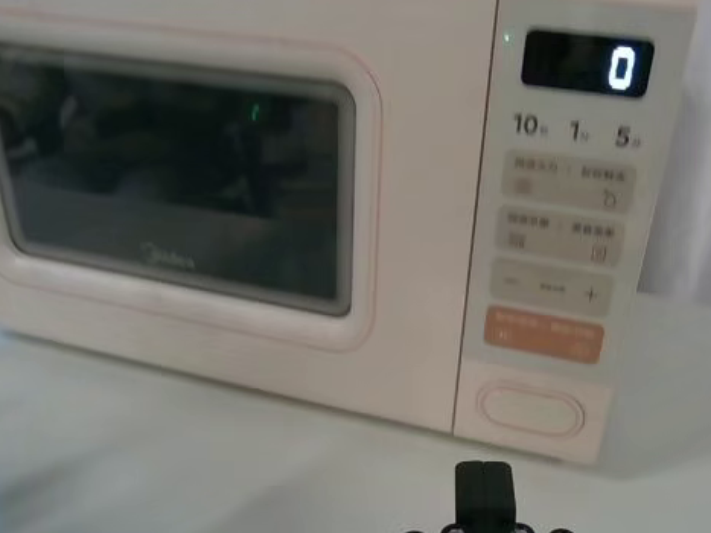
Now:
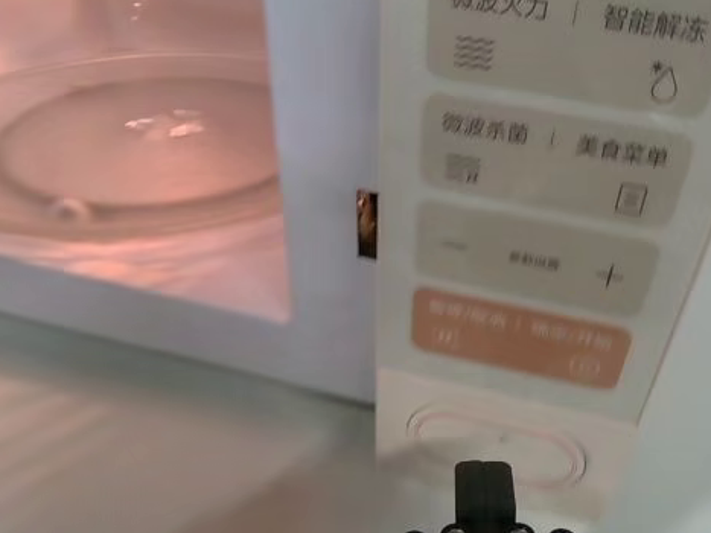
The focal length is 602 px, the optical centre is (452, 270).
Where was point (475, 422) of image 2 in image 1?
[518, 392]
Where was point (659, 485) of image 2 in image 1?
[635, 457]
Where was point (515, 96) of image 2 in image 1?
[542, 205]
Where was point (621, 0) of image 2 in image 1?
[588, 165]
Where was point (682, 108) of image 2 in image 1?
[618, 210]
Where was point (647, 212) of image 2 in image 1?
[607, 260]
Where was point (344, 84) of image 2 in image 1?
[460, 200]
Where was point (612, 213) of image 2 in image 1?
[590, 261]
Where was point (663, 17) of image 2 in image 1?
[606, 171]
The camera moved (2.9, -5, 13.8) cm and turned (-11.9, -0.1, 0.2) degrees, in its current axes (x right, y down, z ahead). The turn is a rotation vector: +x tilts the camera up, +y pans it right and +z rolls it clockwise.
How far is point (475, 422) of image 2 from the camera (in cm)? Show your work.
In image 1: (518, 392)
Lens distortion: small
With the camera's turn undone = (518, 392) rotated by (11.9, 0.1, -0.2) degrees = (518, 265)
Shift in y = 265 - 422 = -157 px
Pixels from centre = 265 - 270 = -5 px
Depth = (focal length * move down - pixels from centre * move ahead) / shift = (602 * (-5) - (-5) * 13.8) / (-157) = (-3010 - (-69)) / (-157) = -2941 / (-157) = 18.7 cm
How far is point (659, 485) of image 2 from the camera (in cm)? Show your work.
In image 1: (635, 457)
Lens distortion: small
With the camera's turn undone = (635, 457) rotated by (11.9, 0.1, -0.2) degrees = (629, 326)
Shift in y = 326 - 485 = -159 px
Pixels from centre = 326 - 270 = 56 px
Depth = (focal length * move down - pixels from centre * move ahead) / shift = (602 * (-5) - 56 * 13.8) / (-159) = (-3010 - 772.8) / (-159) = -3782.8 / (-159) = 23.8 cm
